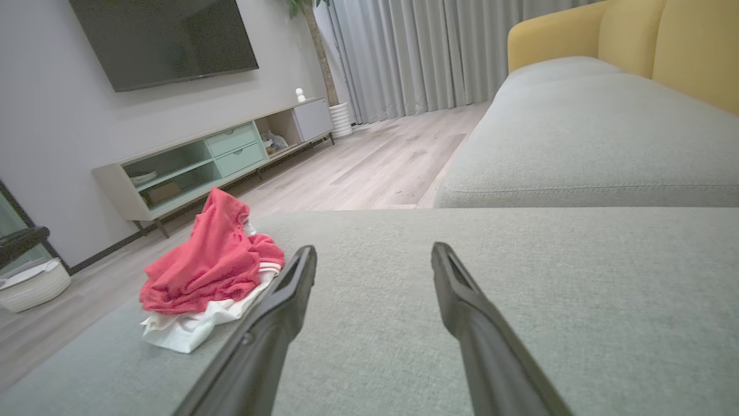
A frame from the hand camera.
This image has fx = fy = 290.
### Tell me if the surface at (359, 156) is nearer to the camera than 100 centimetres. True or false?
false

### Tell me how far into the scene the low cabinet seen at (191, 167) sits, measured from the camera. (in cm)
about 189.9 centimetres

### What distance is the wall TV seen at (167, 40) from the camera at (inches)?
about 75.1 inches

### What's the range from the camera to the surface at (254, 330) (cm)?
about 7.1 centimetres

